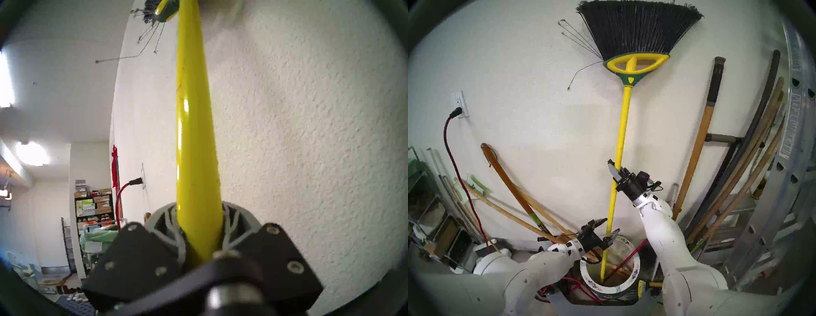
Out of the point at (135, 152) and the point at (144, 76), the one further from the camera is the point at (135, 152).
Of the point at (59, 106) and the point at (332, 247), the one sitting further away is the point at (59, 106).
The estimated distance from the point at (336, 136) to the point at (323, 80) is 5.6 cm.
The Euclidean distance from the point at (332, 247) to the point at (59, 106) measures 361.1 cm.
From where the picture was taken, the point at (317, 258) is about 13.2 cm away.
